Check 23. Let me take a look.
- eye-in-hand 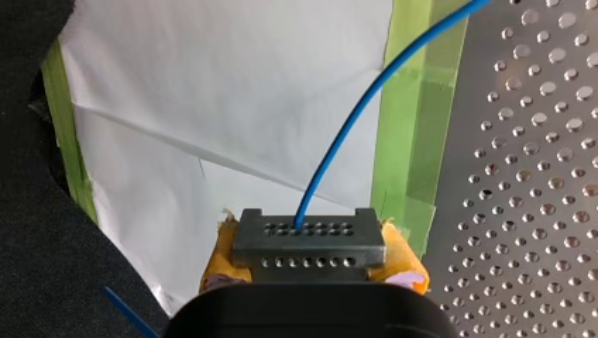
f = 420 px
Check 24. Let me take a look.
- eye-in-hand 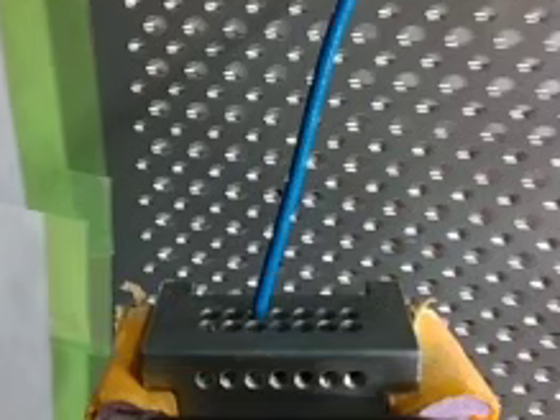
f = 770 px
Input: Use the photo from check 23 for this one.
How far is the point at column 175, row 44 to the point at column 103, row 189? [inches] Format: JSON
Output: {"value_in": 9.5}
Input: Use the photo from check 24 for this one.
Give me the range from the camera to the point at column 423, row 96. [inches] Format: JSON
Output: {"value_in": 13.6}
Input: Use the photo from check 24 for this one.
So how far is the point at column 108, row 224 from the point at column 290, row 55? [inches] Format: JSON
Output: {"value_in": 5.5}
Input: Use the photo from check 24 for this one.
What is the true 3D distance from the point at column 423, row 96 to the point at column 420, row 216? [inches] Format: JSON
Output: {"value_in": 2.3}
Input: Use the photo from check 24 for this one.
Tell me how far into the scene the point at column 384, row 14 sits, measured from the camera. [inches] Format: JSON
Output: {"value_in": 13.4}
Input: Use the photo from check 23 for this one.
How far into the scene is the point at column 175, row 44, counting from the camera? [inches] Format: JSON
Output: {"value_in": 15.6}
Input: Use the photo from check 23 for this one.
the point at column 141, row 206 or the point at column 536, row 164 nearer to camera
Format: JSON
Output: {"value": "point at column 536, row 164"}
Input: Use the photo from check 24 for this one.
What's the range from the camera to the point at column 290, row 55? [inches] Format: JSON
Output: {"value_in": 14.0}
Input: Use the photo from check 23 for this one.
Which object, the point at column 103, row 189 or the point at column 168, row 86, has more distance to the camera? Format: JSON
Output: {"value": "point at column 103, row 189"}
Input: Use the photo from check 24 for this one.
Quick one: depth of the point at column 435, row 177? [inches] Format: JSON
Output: {"value_in": 14.1}
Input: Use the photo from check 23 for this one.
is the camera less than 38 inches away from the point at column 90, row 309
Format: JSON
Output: {"value": true}
